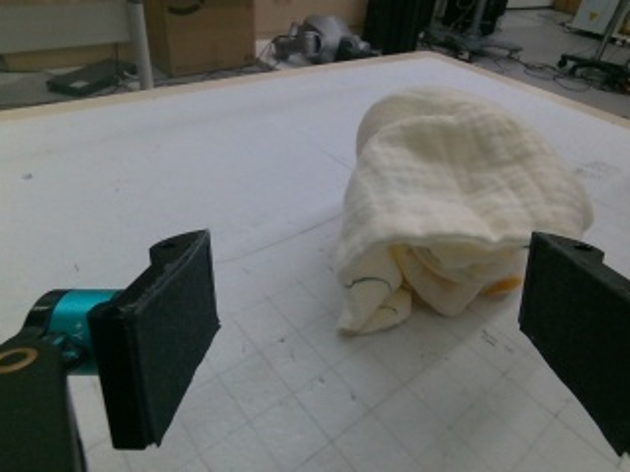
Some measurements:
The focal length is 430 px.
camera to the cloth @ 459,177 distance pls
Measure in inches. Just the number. 6.5
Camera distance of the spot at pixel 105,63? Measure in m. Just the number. 2.152
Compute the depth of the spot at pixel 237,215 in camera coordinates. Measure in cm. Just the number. 25.8
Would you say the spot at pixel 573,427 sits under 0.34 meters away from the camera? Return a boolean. True
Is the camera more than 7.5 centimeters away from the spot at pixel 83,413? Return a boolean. True
